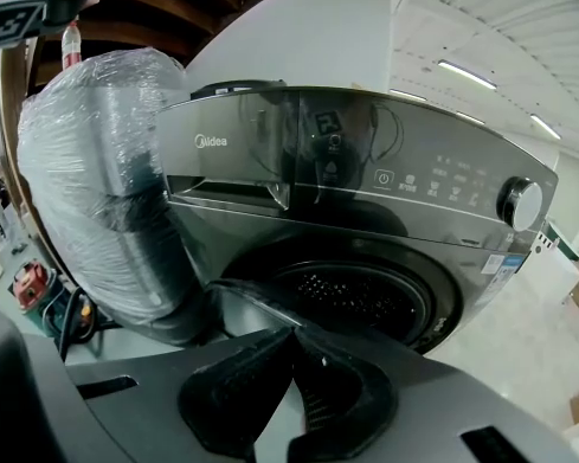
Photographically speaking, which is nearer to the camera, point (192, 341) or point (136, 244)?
point (136, 244)

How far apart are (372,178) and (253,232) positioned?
0.147 meters

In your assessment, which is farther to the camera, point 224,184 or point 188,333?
point 188,333

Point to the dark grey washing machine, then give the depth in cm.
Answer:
(380, 182), 15.5 cm

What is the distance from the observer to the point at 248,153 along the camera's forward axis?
175mm

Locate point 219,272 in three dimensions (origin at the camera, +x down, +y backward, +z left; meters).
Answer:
(0.069, -0.284, 0.118)

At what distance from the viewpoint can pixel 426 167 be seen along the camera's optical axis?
13.7cm

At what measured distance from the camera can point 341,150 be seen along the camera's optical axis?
151mm

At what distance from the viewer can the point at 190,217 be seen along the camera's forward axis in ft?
0.783

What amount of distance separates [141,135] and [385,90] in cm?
153.1

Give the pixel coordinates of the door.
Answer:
(243,300)

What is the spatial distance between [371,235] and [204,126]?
0.219m

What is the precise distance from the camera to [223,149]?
0.588 ft

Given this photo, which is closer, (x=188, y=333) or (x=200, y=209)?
(x=200, y=209)

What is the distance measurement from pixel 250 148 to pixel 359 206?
0.124m

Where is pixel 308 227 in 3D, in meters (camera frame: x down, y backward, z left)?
(-0.004, -0.198, -0.021)

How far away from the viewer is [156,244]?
1.531 feet

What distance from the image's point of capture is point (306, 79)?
110.8cm

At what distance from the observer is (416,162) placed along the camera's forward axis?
0.451 ft
